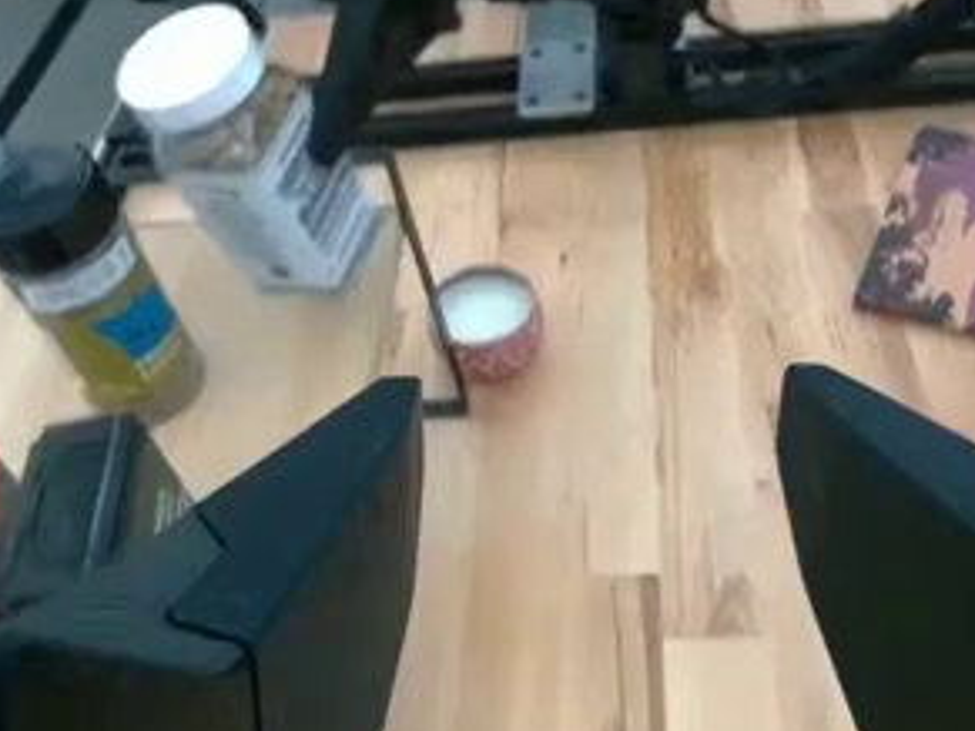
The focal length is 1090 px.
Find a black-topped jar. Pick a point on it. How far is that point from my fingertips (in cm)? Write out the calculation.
Where the fingertips would meet: at (612, 429), depth ≈ 11.0 cm
Black-topped jar: at (45, 206), depth ≈ 34.6 cm
Forward = object depth − fingertip depth = 34.6 − 11.0 = 23.6 cm
Right of the fingertips ≈ -15.9 cm
Down from the fingertips ≈ -3.0 cm
Distance = √(forward² + right² + down²) = √(23.6² + (-15.9)² + (-3.0)²) = 28.6 cm
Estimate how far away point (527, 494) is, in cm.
53.8
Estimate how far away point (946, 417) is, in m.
0.534
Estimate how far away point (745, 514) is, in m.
0.512
